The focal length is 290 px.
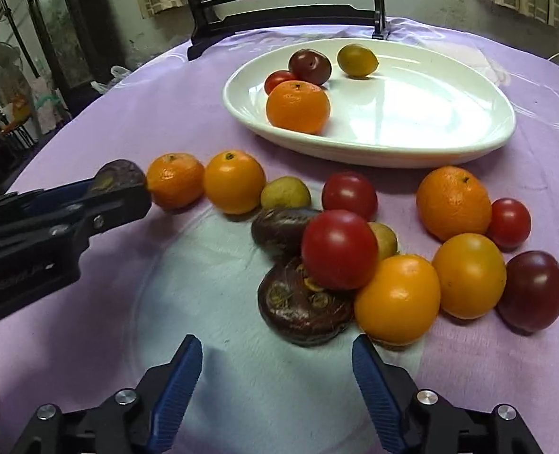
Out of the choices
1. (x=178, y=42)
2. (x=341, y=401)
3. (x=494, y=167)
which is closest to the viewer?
(x=341, y=401)

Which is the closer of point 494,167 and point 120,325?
point 120,325

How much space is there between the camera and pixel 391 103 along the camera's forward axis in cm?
23.5

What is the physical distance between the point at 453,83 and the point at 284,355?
305 mm

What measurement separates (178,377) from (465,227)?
14.3 centimetres

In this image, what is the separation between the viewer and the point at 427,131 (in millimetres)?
201

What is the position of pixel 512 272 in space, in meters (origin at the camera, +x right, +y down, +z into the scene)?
(0.106, 0.016, 0.100)

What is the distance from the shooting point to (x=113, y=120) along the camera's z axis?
13.50 inches

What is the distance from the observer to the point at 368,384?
0.281 ft

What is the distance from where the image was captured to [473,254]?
0.10 m

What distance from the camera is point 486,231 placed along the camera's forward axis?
13.7 cm

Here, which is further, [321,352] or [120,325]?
[120,325]

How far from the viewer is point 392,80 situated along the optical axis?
0.873 ft

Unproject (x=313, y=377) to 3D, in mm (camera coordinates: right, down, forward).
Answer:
(15, 63, 111)

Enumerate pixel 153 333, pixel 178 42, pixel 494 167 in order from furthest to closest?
pixel 178 42 → pixel 494 167 → pixel 153 333

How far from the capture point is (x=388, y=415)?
0.07 m

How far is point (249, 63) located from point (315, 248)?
25.0cm

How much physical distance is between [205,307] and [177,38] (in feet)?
4.87

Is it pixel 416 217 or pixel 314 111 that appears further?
pixel 314 111

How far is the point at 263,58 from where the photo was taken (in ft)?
0.93

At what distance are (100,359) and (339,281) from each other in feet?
0.45

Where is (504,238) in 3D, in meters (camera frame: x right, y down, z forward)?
(0.124, 0.001, 0.127)

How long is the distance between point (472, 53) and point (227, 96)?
0.38 metres
